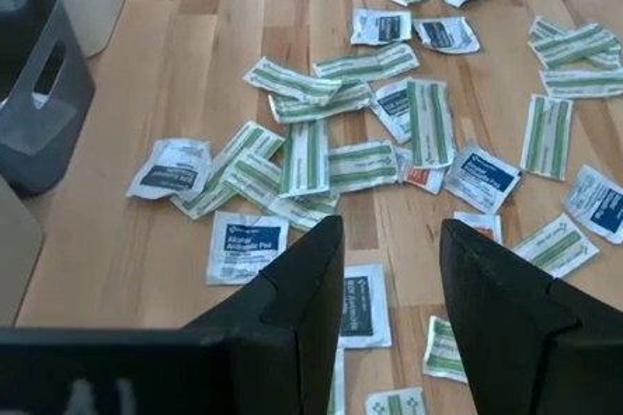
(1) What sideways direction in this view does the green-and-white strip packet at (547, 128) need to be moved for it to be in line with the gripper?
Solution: Left.
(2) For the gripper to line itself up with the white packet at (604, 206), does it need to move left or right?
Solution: Right.
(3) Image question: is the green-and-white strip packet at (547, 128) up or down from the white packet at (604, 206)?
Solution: Up.
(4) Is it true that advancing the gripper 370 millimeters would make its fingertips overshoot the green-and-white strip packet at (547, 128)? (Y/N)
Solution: Y.
